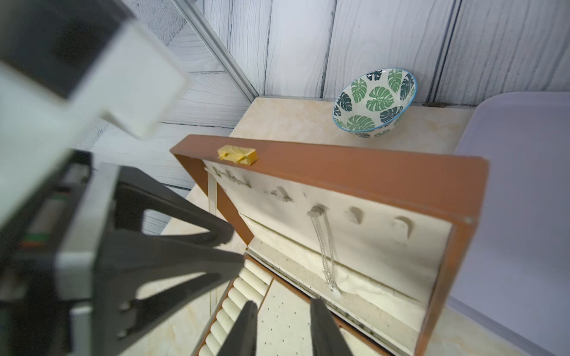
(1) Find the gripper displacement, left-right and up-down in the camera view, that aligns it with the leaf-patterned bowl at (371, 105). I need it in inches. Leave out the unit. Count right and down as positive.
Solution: [6.2, -2.1]
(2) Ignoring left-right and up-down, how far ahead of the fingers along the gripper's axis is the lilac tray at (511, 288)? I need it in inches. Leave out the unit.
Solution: 2.8
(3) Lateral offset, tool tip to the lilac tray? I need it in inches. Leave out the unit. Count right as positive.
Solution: 8.7
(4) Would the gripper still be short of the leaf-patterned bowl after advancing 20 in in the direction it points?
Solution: No
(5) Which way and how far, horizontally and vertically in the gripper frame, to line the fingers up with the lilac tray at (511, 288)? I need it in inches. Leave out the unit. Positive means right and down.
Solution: [8.7, 3.0]
